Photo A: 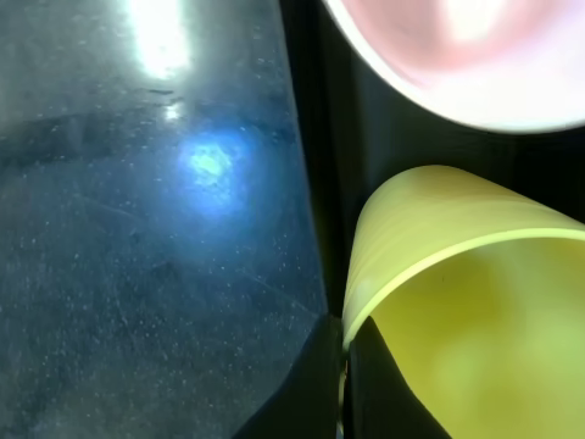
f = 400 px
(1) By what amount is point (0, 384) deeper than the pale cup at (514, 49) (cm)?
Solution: 9.3
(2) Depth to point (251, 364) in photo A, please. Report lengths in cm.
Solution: 20.2
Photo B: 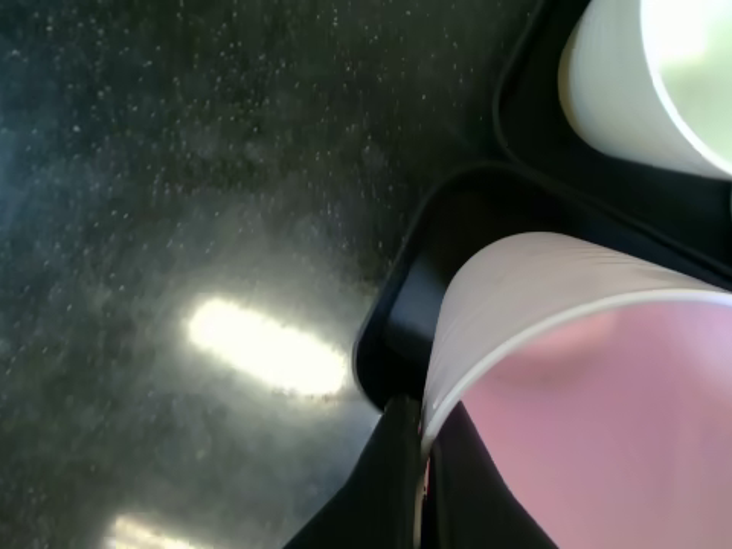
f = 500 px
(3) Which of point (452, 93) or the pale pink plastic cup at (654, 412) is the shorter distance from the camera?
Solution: pale pink plastic cup at (654, 412)
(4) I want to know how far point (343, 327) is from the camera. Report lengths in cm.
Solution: 20.0
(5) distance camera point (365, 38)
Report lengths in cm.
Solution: 18.6
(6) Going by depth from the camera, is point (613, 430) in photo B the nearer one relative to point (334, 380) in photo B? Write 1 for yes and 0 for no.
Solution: 1
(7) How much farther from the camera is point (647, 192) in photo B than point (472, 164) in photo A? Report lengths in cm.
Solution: 2.8
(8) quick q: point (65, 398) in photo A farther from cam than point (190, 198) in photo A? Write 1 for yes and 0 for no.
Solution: 1
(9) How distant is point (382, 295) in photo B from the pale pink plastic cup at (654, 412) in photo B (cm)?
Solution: 10.4
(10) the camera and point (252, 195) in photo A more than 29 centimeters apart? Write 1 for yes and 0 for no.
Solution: 0
